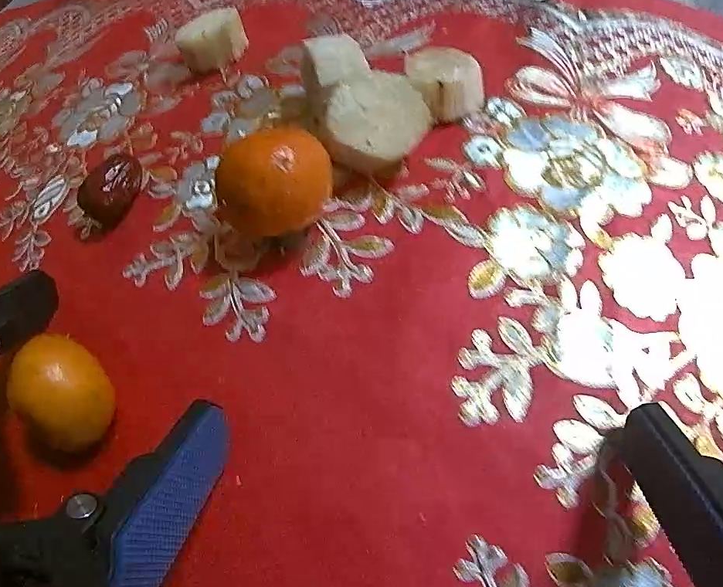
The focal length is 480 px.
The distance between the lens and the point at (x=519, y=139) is 15.6 centimeters.
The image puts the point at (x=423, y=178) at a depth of 15.2 centimeters.
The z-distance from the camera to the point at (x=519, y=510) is 10.2 centimeters.
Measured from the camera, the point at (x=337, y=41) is 15.4 centimeters away.
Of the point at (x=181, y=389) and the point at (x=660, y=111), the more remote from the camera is the point at (x=660, y=111).
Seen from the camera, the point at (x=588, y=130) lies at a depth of 15.5 centimeters.
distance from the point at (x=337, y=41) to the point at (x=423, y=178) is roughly 6.1 centimeters
